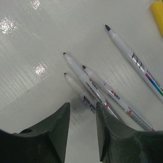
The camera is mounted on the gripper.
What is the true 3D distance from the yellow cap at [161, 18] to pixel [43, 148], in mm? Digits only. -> 162
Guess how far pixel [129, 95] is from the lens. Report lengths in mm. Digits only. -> 161
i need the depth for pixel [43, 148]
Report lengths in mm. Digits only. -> 62
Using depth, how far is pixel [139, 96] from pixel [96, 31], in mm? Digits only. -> 94
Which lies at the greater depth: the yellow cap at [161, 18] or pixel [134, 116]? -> pixel [134, 116]
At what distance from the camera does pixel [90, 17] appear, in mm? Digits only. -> 137
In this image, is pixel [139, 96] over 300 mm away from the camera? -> no
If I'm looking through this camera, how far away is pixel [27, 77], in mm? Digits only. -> 146
